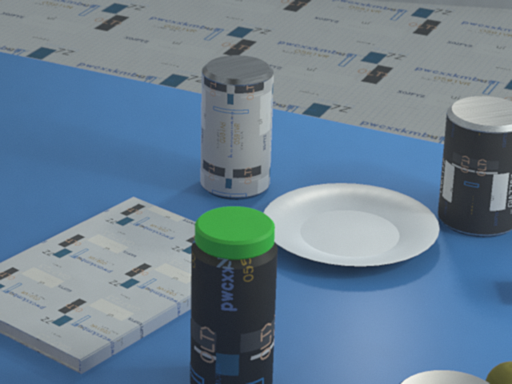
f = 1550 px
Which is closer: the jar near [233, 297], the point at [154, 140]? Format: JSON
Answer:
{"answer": "jar near [233, 297]"}
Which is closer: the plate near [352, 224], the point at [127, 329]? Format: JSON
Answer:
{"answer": "point at [127, 329]"}
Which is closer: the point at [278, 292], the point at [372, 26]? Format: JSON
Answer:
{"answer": "point at [278, 292]"}
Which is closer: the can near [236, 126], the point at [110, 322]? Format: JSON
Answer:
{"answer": "point at [110, 322]"}
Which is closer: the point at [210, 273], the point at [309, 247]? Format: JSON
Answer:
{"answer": "point at [210, 273]"}
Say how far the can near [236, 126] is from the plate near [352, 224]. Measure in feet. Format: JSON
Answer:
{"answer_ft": 0.5}
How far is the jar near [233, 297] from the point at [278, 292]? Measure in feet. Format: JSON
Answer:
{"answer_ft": 0.7}
